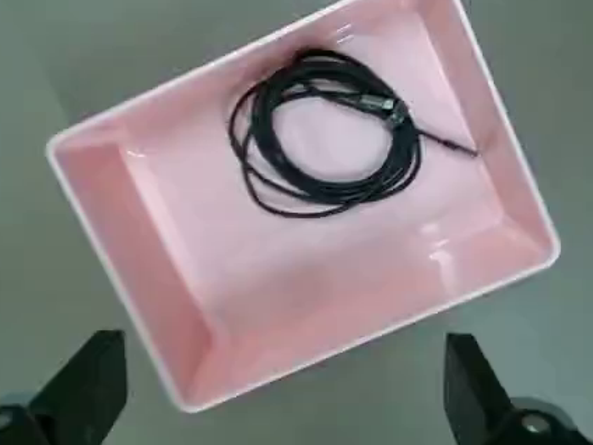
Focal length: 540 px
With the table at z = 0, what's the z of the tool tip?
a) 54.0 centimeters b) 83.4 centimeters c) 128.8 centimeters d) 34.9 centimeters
d)
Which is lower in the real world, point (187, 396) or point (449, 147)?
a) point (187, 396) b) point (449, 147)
b)
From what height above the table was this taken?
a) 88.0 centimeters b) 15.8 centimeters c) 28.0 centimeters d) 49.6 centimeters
d)
